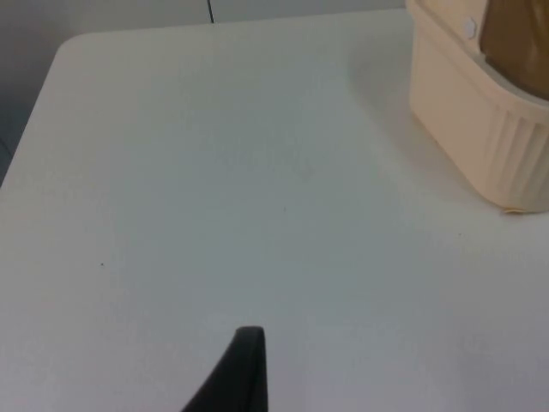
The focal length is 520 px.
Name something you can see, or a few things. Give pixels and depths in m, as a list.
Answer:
- box (480,112): 0.447 m

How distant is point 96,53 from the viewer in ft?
2.345

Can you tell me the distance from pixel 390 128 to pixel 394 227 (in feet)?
0.467

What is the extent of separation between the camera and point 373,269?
454 mm

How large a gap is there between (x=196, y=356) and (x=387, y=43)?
0.479 m

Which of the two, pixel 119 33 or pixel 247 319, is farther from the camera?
pixel 119 33

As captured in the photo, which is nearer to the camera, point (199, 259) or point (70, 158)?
point (199, 259)

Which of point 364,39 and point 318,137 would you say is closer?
point 318,137

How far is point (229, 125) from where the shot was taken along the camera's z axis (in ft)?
1.958

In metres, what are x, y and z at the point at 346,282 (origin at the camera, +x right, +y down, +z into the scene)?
(0.058, 0.057, 0.446)

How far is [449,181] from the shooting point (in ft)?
1.699

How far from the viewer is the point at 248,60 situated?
26.86 inches

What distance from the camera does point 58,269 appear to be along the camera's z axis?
0.475 meters

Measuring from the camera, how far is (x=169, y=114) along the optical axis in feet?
2.024

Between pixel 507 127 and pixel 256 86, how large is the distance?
0.316 meters

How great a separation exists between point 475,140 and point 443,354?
0.193 metres

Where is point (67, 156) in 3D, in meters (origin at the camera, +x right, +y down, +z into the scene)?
(-0.230, -0.064, 0.578)

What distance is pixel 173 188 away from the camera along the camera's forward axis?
535 millimetres
